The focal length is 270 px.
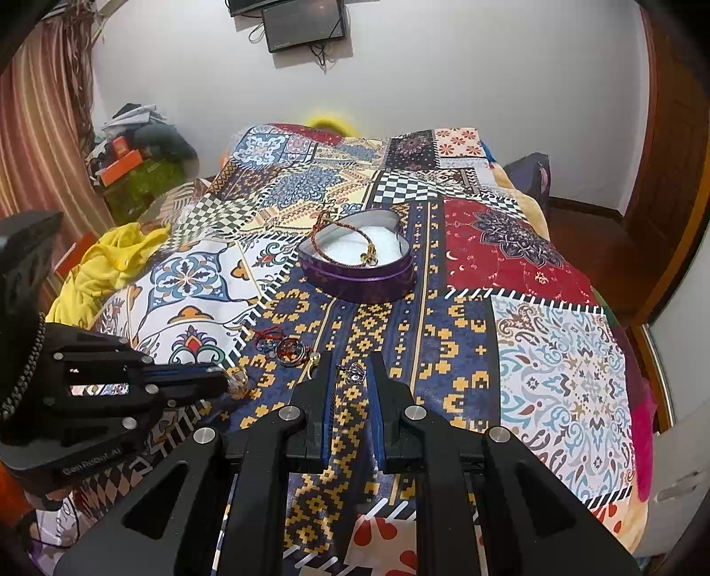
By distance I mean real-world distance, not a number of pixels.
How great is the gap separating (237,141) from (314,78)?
32.76 inches

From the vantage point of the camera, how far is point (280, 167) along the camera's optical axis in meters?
0.57

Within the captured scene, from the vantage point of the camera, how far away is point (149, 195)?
1111mm

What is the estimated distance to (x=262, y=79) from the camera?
3.621ft

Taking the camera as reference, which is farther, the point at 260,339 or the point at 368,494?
the point at 260,339

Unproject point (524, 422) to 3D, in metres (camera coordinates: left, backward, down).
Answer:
(-0.098, -0.115, 0.071)

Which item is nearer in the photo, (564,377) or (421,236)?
(564,377)

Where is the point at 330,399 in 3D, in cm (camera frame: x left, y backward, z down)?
(0.5, -8.7, 3.6)

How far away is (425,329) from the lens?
0.586 feet

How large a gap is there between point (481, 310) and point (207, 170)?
1.93 m

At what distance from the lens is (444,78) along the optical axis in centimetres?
98.6

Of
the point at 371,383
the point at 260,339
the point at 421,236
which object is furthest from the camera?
the point at 421,236

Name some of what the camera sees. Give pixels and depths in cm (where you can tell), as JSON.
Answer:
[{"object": "small silver charm", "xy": [354, 371], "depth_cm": 17.1}, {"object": "purple heart-shaped tin", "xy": [360, 278], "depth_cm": 20.2}, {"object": "bed", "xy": [555, 355], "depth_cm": 13.8}, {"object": "red-and-gold cord necklace", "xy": [346, 246]}]

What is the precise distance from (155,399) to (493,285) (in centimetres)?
23.9

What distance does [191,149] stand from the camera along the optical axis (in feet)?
4.64

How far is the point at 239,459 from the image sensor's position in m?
0.06

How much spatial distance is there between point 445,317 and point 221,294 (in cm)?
20.7

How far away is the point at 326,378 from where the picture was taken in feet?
0.32
